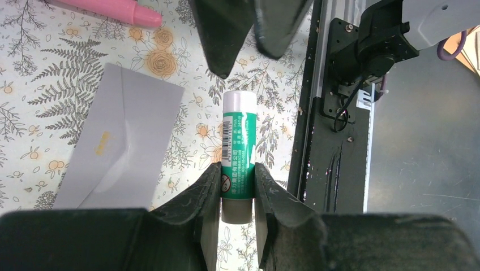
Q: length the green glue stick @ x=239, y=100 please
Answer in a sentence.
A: Physically, the green glue stick @ x=239, y=100 is about 7.3 centimetres in length.
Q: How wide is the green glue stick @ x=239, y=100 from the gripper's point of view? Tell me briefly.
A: For the green glue stick @ x=239, y=100, the width is 1.8 centimetres.
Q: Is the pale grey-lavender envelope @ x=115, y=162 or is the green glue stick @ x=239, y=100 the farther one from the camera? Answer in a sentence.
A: Of the pale grey-lavender envelope @ x=115, y=162 and the green glue stick @ x=239, y=100, the one sitting further away is the pale grey-lavender envelope.
